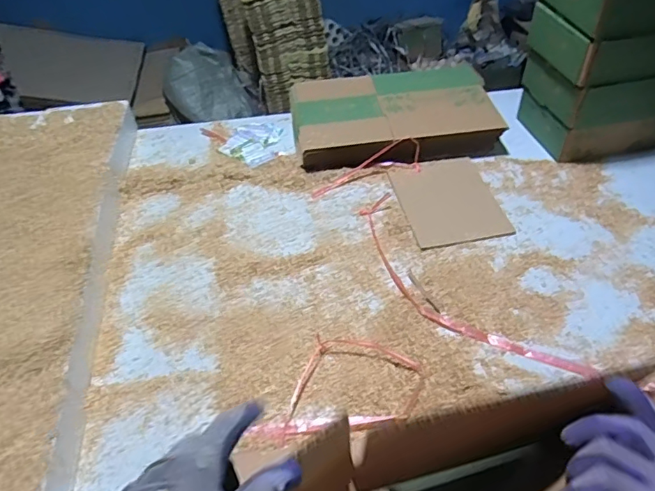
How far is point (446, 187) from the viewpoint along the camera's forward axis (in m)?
1.023

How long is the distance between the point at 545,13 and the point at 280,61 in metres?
1.421

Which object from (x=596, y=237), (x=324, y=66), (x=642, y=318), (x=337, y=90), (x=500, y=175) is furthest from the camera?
(x=324, y=66)

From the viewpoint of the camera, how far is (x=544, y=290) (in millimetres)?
831

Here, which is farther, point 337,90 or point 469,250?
point 337,90

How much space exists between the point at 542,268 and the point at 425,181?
0.301m

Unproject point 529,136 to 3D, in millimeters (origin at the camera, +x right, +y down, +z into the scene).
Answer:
(473, -256, 1158)

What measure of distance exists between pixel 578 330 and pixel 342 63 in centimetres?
236.6

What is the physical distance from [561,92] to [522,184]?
198mm

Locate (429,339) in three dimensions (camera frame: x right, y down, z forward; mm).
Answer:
(156, 144, 766)

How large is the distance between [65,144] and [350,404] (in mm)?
805

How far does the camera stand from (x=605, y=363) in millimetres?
730

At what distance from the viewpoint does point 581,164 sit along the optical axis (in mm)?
1068

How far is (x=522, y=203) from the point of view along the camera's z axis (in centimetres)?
98.6

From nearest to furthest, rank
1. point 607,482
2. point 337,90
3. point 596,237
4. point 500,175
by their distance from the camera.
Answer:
point 607,482, point 596,237, point 500,175, point 337,90

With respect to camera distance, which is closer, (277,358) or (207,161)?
(277,358)

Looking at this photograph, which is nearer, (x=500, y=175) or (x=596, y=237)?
(x=596, y=237)

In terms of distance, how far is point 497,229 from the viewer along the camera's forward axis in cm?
94.1

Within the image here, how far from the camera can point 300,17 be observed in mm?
2108

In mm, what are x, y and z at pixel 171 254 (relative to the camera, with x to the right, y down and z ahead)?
(-283, 16, 942)

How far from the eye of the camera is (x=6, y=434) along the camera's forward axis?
637 millimetres

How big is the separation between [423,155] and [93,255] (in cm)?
66.4

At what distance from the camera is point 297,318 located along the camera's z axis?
0.821 m
